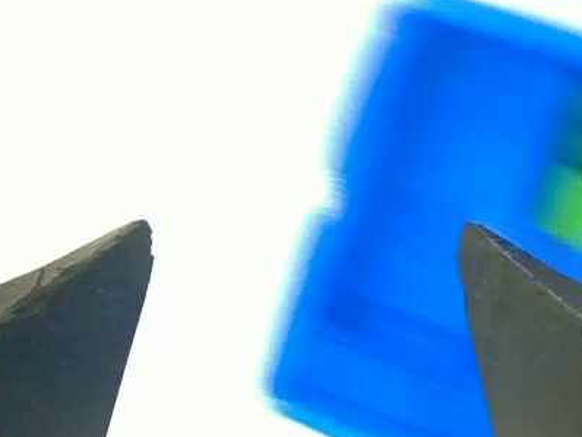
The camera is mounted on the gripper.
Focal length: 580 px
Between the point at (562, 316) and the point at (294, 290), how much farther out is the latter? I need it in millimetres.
Approximately 169 mm.
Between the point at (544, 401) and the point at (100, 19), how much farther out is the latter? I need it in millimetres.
Approximately 245 mm.
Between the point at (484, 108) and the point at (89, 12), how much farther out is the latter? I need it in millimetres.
Approximately 47 mm.
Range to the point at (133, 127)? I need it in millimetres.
348 mm.
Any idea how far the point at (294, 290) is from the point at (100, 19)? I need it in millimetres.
About 204 mm apart.
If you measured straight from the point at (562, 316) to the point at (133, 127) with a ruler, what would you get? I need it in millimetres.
304 mm or so.
